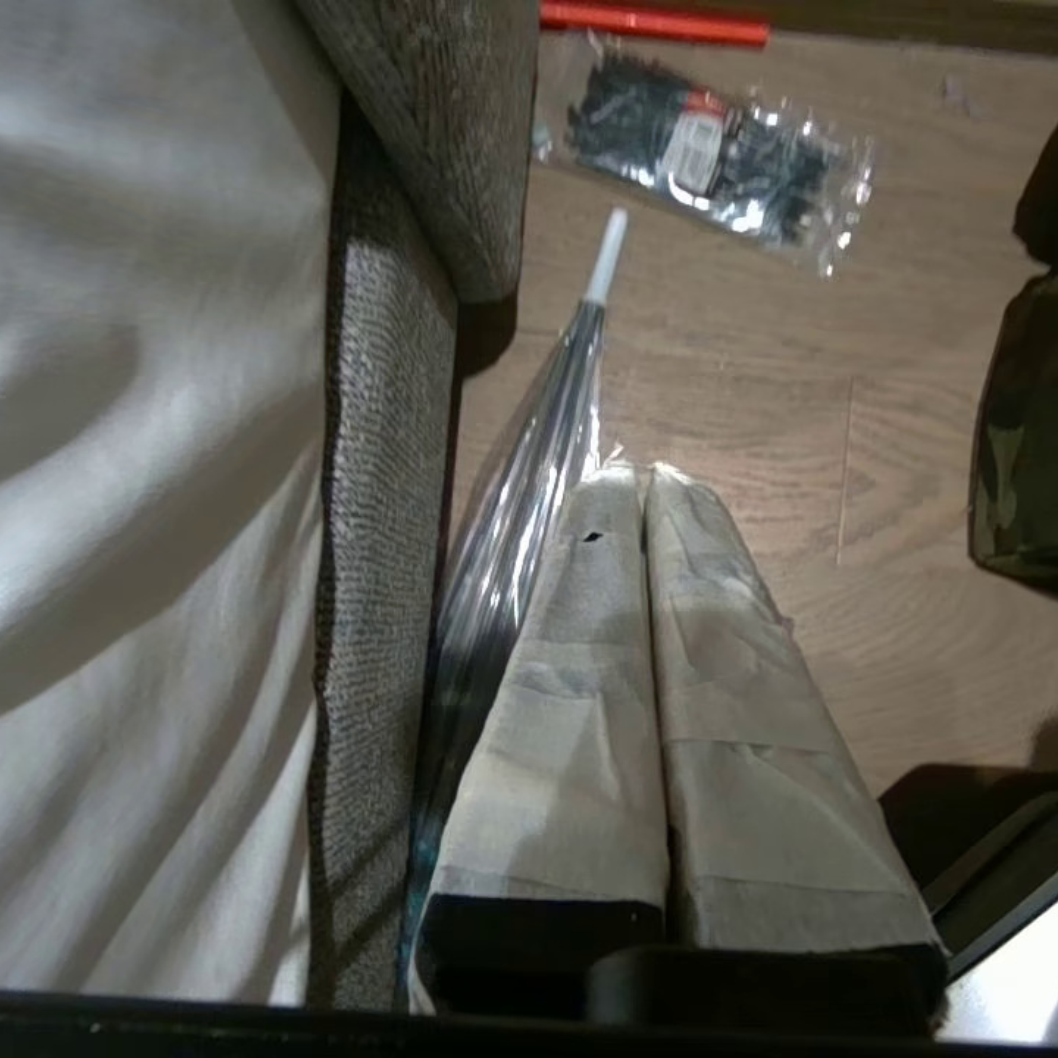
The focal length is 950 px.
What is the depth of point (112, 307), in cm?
17.9
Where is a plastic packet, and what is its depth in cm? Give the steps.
Pixel: (739, 163)
Edges: (671, 207), (718, 90)
Size in the image = √((718 - 671)² + (207 - 90)²) = 126 px
Real size ≈ 8.6 cm
Depth = focal length · real size / size in the image = 950 · 8.6 / 126 = 64.8 cm
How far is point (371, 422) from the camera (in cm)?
35.7
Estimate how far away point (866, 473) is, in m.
0.643
